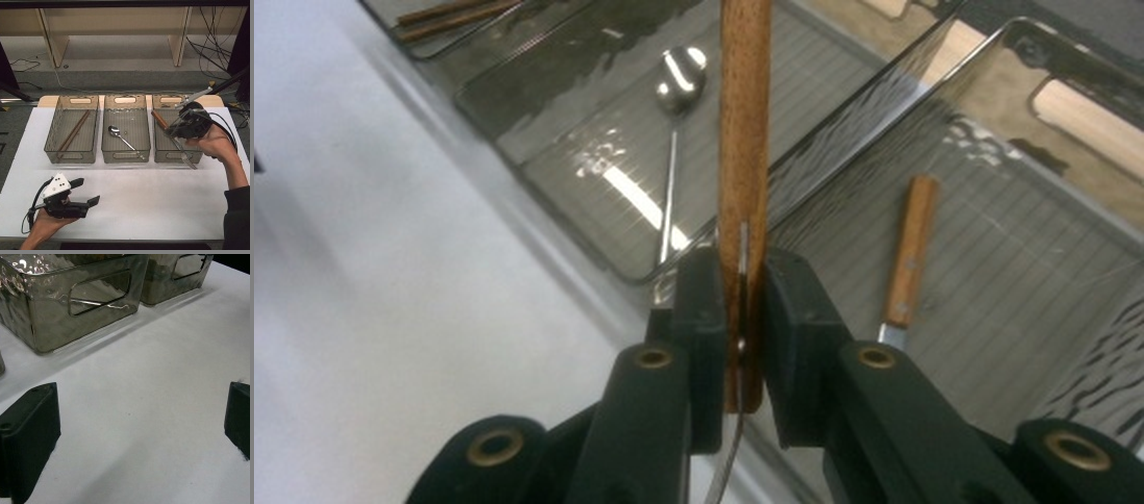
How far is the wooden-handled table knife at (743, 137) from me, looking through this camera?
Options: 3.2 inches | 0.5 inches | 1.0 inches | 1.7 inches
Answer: 3.2 inches
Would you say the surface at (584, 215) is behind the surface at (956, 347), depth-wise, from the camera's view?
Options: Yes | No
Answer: Yes
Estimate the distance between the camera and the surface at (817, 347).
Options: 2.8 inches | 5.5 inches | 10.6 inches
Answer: 2.8 inches
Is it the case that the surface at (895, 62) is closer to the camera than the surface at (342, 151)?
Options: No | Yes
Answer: Yes
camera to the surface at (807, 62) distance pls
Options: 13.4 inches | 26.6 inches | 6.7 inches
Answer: 13.4 inches
